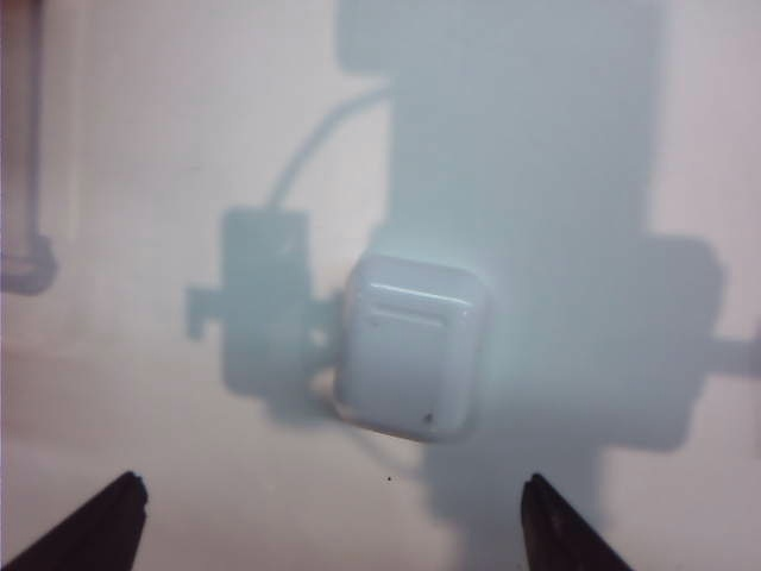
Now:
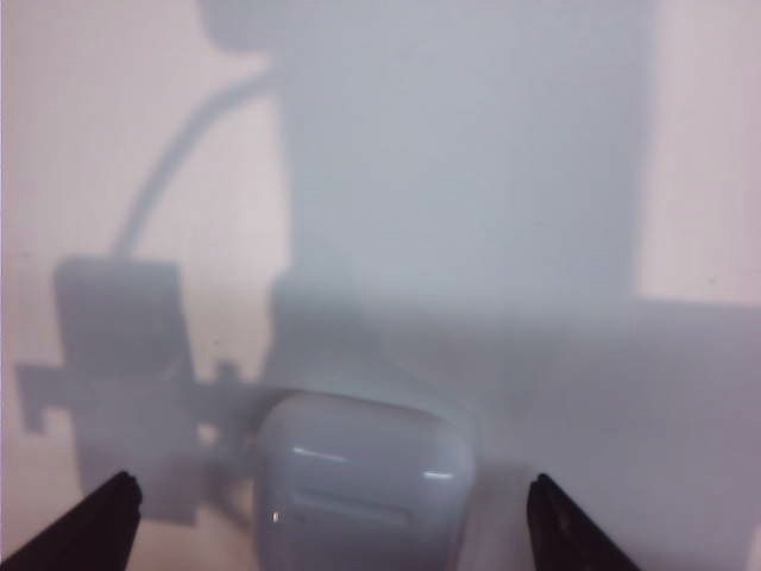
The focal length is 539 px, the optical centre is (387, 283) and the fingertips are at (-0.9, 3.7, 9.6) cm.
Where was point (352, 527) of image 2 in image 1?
[408, 329]
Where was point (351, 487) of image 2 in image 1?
[409, 302]
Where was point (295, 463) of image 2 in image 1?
[373, 291]
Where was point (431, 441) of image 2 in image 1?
[461, 284]
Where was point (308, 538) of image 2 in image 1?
[379, 337]
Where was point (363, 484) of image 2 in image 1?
[417, 301]
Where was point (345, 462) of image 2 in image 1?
[406, 291]
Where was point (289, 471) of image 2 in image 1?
[369, 296]
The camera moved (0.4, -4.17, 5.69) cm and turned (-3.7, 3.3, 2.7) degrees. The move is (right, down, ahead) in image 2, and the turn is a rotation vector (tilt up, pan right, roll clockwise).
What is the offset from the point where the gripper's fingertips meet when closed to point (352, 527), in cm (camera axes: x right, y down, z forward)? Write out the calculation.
Same point in image 1: (408, 329)
Lens distortion: small
Without the rotation = (408, 329) rotated by (3.7, -3.3, -2.7) degrees = (378, 294)
Parallax in y = 294 - 527 = -233 px
Pixels from centre = 294 - 283 = 11 px
Depth = (focal length * move down - pixels from centre * move ahead) / parallax = (539 * (-4.17) - 11 * 5.69) / (-233) = (-2247.63 - 62.59) / (-233) = -2310.22 / (-233) = 9.9 cm
Right of the camera = (x - centre x) * depth / focal length = (352 - 387) * 9.9 / 539 = -0.6 cm
Down from the camera = (y - centre y) * depth / focal length = (527 - 283) * 9.9 / 539 = 4.5 cm
Offset = (right, down, depth) - fingertips = (-0.6, 4.5, 9.9) - (-0.9, 3.7, 9.6) = (0.3, 0.8, 0.3) cm
Between the fingers? yes
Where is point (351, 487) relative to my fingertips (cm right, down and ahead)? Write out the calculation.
Same point in image 1: (409, 302)
Lens distortion: small
Without the rotation = (409, 302) rotated by (3.7, -3.3, -2.7) degrees = (378, 267)
Parallax in y = 267 - 487 = -220 px
Pixels from centre = 267 - 283 = -16 px
Depth = (focal length * move down - pixels from centre * move ahead) / parallax = (539 * (-4.17) - (-16) * 5.69) / (-220) = (-2247.63 - (-91.04)) / (-220) = -2156.59 / (-220) = 9.8 cm
Right of the camera = (x - centre x) * depth / focal length = (351 - 387) * 9.8 / 539 = -0.7 cm
Down from the camera = (y - centre y) * depth / focal length = (487 - 283) * 9.8 / 539 = 3.7 cm
Offset = (right, down, depth) - fingertips = (-0.7, 3.7, 9.8) - (-0.9, 3.7, 9.6) = (0.2, 0.0, 0.2) cm
Between the fingers? yes
